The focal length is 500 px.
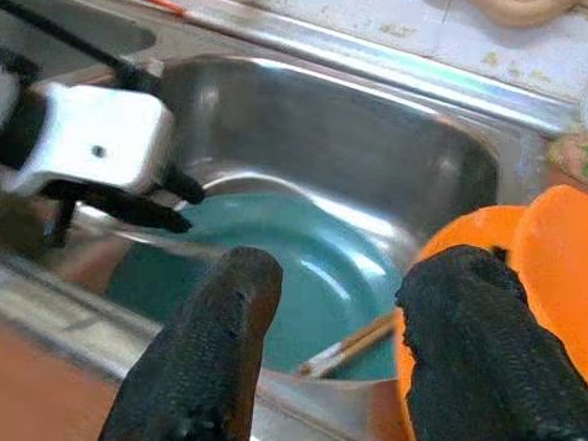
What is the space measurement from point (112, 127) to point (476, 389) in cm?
22.3

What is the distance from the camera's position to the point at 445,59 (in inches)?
21.60

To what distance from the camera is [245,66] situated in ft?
1.770

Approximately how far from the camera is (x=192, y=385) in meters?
0.062

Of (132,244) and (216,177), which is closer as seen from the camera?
(132,244)

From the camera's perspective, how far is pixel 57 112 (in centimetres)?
26.0

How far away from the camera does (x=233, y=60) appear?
0.537 meters

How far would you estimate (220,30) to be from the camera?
1.987 ft

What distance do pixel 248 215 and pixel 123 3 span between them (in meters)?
0.381

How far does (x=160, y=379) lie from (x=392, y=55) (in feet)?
1.799

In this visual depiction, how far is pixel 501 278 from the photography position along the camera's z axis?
0.088 meters

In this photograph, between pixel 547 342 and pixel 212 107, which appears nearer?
pixel 547 342

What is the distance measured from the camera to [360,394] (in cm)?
20.1

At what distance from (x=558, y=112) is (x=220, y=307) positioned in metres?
0.525

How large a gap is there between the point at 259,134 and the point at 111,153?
33.2 cm

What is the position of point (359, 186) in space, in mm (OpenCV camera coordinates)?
(71, -36, 546)

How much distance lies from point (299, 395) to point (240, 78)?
0.416 metres

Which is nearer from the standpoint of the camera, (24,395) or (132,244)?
(24,395)

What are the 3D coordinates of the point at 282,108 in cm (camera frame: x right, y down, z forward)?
(-1.3, -12.3, 54.9)

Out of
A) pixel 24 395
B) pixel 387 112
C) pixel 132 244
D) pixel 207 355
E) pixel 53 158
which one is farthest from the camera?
pixel 387 112

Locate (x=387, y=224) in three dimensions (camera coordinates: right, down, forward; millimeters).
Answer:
(100, 4, 532)

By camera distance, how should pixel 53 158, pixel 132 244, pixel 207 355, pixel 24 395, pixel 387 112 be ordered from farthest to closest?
pixel 387 112 > pixel 132 244 > pixel 53 158 > pixel 24 395 > pixel 207 355

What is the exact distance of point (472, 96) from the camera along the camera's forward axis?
515 mm
